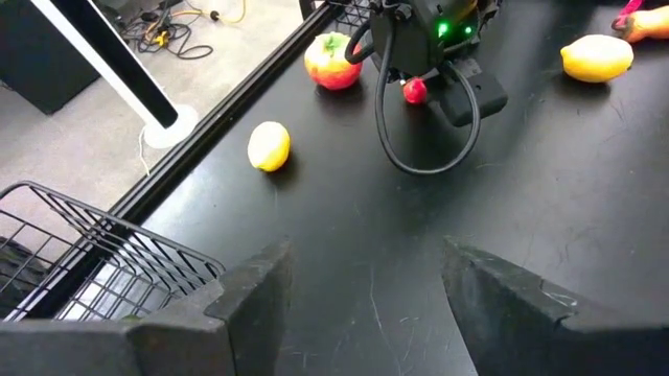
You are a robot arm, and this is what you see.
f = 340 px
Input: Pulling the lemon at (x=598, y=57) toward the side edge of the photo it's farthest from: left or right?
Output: Left.
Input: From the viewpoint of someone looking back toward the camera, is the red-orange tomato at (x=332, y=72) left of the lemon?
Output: No.
